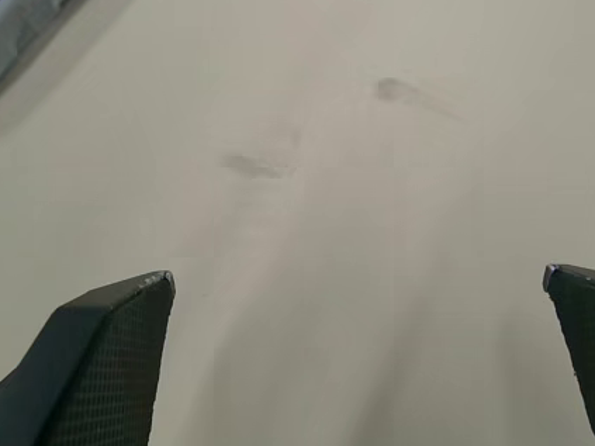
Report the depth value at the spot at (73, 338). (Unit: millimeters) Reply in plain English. From the viewpoint of this photo, the spot at (73, 338) is 67 millimeters away.
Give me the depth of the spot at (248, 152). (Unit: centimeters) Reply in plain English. From where the picture was taken, the spot at (248, 152) is about 17.7 centimeters away.
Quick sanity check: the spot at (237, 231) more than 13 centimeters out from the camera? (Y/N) Y
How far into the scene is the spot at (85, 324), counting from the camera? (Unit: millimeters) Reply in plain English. From the viewpoint of this photo, the spot at (85, 324) is 70 millimeters away.
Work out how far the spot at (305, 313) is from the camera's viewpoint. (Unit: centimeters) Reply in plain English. From where the picture was taken, the spot at (305, 313) is about 14.8 centimeters away.
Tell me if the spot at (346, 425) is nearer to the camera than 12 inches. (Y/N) Y
